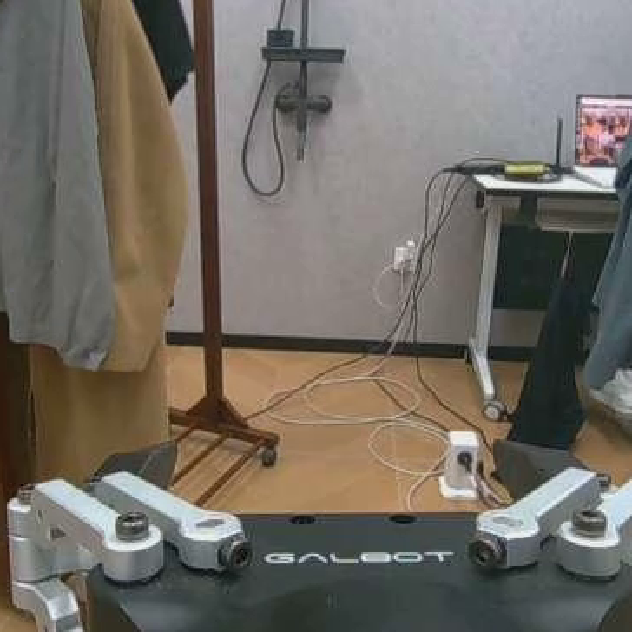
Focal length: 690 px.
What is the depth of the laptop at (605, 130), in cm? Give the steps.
True span ≈ 22.0 cm
Endpoints: (605, 96), (605, 165)
Span in the image = 165 - 96 = 69 px
Distance = focal length × true span / span in the image = 690 × 22.0 / 69 = 220.0 cm
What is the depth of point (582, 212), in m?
2.020
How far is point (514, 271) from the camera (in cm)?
233.2
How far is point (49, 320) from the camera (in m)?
1.062
